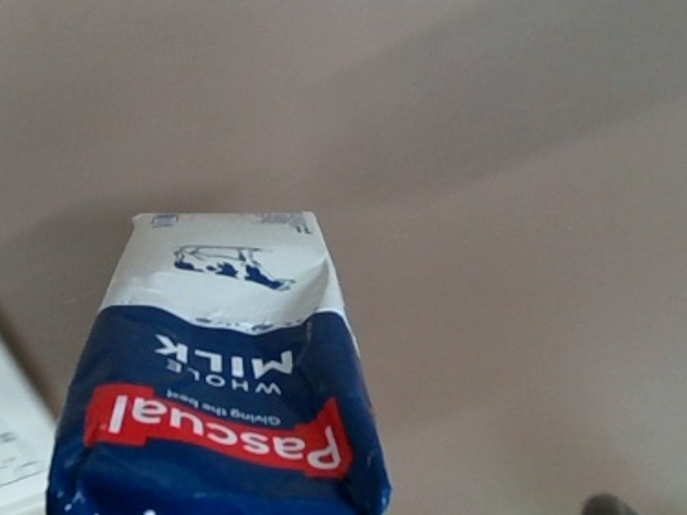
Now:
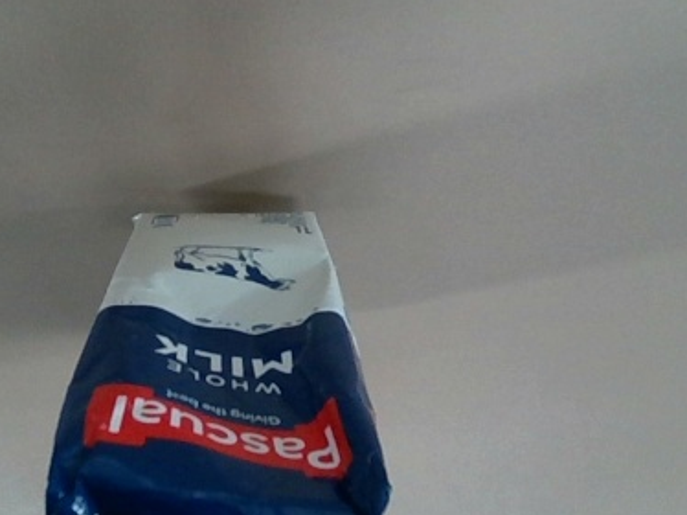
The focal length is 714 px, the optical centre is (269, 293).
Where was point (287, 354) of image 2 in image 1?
moved
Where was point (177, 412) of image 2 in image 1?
moved
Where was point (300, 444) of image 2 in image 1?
moved
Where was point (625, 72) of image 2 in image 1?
out of view
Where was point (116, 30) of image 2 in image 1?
out of view
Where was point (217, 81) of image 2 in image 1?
out of view
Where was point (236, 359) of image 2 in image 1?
moved
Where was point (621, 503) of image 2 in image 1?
out of view
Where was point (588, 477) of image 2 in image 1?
out of view
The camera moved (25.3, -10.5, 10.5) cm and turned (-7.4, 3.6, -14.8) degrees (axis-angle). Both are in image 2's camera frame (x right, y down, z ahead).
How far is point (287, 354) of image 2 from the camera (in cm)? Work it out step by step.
In image 1: it moved, so can't triangulate
Estimated depth ≈ 17.4 cm
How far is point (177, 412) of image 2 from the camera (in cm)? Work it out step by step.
In image 1: it moved, so can't triangulate
Estimated depth ≈ 14.1 cm
